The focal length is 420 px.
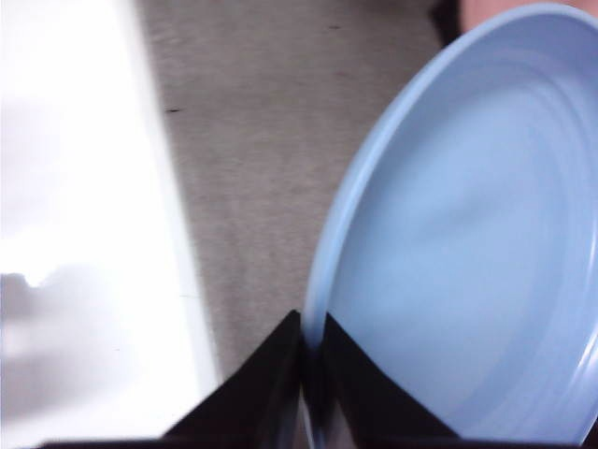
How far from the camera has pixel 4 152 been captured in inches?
10.37

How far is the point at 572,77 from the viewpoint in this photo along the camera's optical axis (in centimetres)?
15.5

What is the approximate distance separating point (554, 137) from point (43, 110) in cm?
29.2

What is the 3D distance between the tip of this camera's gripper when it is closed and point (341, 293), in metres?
0.014

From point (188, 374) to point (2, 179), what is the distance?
0.546 ft

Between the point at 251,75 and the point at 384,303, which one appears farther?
the point at 251,75

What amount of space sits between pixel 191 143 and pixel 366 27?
0.188 meters

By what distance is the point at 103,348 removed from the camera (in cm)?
25.5

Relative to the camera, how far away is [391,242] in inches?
5.41

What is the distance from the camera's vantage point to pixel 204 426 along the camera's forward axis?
0.069 m

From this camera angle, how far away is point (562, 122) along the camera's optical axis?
0.537 feet

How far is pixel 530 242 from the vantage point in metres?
0.173

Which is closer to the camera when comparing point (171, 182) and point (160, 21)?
point (171, 182)

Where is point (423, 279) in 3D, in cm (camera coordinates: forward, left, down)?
(14.9, -4.1, 2.0)

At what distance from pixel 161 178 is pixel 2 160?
0.094 meters

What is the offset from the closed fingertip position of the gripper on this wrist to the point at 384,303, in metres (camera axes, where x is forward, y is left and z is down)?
(0.018, -0.025, -0.003)

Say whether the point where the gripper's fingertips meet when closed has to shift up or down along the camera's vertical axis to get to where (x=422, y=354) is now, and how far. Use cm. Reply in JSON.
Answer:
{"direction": "down", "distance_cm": 1.9}

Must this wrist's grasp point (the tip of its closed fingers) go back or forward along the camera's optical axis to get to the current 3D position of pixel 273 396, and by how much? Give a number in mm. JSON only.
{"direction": "back", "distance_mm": 45}

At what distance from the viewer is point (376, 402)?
0.075 meters

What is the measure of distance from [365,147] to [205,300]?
207 mm

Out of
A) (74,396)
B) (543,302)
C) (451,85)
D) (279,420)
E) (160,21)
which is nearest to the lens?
(279,420)

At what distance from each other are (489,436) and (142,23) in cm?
33.2

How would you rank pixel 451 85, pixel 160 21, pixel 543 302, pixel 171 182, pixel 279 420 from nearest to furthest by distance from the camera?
pixel 279 420 → pixel 451 85 → pixel 543 302 → pixel 171 182 → pixel 160 21

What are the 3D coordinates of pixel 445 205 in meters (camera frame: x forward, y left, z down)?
(0.146, -0.048, -0.006)

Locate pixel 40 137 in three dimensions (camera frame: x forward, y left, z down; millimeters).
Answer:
(271, 170, -55)

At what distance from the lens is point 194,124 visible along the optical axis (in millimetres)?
303

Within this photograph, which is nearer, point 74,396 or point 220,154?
point 74,396
